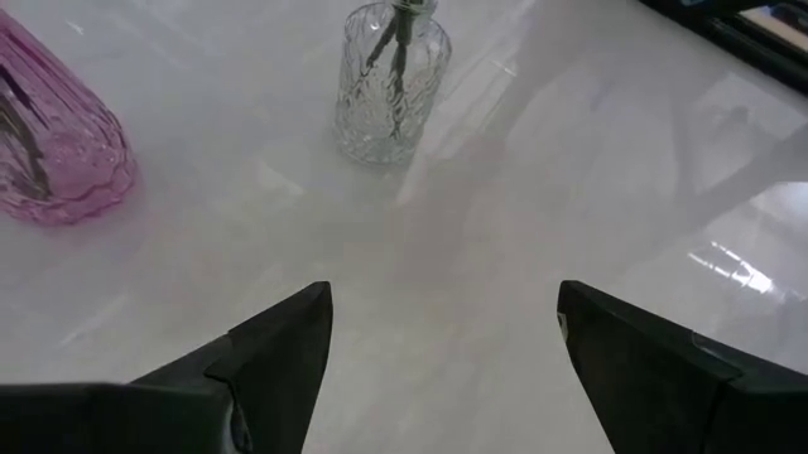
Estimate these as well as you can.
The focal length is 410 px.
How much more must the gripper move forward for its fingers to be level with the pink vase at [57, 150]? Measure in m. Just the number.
0.104
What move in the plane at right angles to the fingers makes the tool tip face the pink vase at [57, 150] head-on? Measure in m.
0.184 to the left, then 0.025 up
